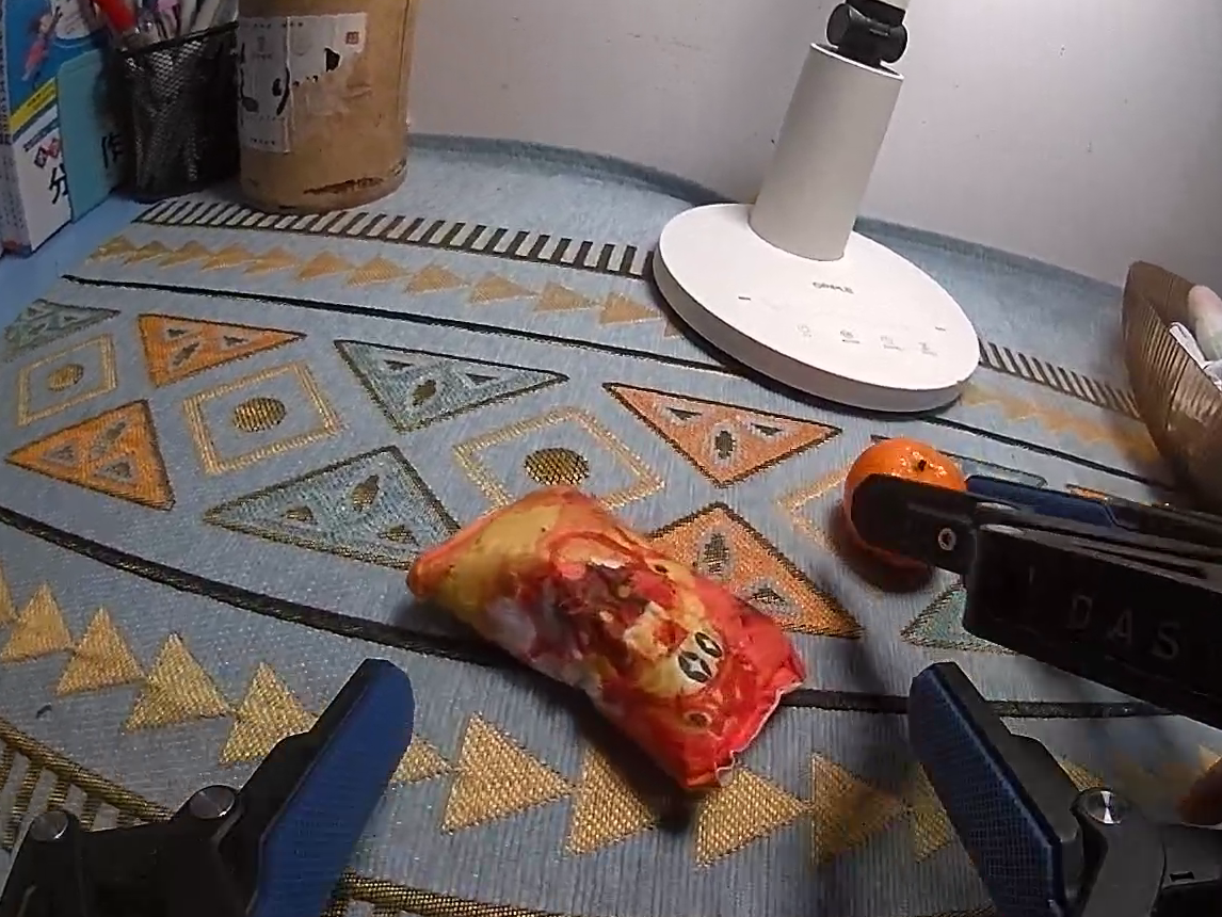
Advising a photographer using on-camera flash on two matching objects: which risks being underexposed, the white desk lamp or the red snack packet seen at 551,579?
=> the white desk lamp
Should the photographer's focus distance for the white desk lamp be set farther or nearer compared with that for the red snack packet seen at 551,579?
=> farther
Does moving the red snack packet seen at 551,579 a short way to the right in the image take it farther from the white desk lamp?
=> no
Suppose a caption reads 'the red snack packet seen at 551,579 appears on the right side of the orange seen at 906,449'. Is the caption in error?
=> yes
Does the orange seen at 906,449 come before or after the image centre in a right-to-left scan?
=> before
